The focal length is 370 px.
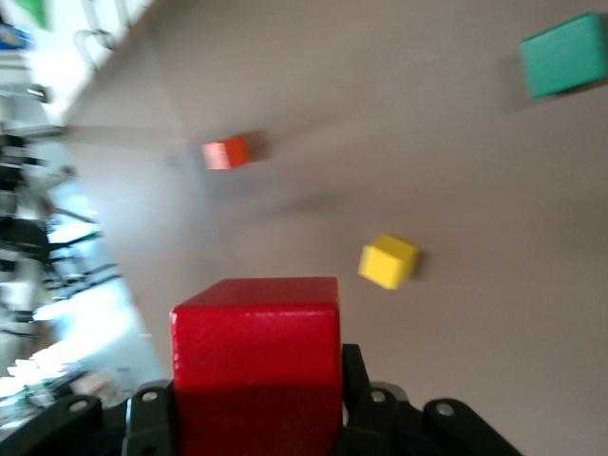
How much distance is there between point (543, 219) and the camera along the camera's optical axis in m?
0.38

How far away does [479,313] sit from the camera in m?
0.47

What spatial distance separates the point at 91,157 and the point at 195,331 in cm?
125.2

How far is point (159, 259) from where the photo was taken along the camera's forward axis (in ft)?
3.51

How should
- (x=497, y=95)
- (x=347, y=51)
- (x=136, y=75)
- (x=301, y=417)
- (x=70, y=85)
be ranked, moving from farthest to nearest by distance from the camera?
(x=70, y=85)
(x=136, y=75)
(x=347, y=51)
(x=497, y=95)
(x=301, y=417)

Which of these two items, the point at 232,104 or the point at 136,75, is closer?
the point at 232,104

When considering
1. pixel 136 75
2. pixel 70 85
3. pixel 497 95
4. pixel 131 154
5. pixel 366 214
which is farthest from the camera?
pixel 70 85

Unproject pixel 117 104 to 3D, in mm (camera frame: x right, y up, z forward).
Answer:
(-478, 315, 921)

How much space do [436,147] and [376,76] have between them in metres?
0.12

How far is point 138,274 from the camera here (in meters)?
1.23

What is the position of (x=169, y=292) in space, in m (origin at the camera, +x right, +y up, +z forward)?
(-0.412, -0.189, 1.104)

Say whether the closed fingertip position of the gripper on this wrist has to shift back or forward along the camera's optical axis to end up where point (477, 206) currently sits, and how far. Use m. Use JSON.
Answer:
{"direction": "forward", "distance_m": 0.261}

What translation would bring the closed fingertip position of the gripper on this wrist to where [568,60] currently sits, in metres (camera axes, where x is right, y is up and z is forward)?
(0.215, 0.192, 0.120)

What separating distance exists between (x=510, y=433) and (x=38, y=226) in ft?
2.37

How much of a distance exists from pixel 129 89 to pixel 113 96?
97 mm

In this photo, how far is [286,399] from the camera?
0.359 ft

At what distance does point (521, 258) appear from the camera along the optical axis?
0.41 meters

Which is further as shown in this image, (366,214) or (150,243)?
(150,243)

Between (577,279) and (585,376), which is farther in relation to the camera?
(585,376)

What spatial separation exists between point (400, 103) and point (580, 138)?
188mm

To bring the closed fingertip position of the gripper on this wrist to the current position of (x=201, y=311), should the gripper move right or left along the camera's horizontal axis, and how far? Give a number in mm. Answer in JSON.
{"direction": "left", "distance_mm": 21}

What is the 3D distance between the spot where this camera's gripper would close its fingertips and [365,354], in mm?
506

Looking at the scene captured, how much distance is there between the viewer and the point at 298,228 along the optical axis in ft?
2.08

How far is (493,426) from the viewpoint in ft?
1.67

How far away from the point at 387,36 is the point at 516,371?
44.2cm

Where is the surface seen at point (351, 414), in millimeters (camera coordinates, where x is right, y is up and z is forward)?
(13, -54, 106)

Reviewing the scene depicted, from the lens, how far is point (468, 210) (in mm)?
432
